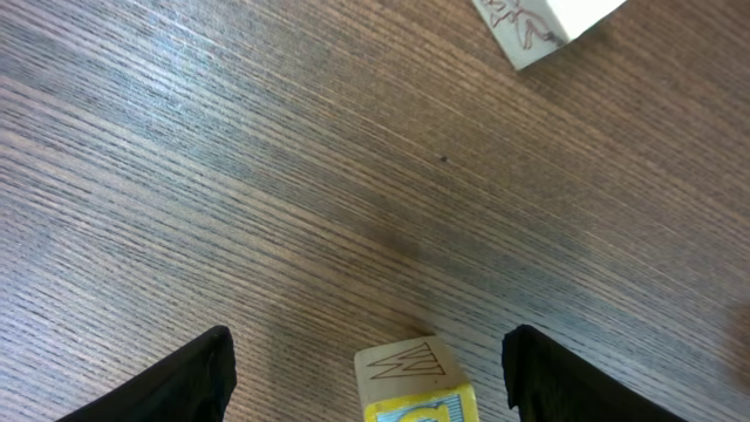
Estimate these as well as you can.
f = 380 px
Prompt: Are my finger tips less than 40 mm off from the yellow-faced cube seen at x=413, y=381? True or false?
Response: true

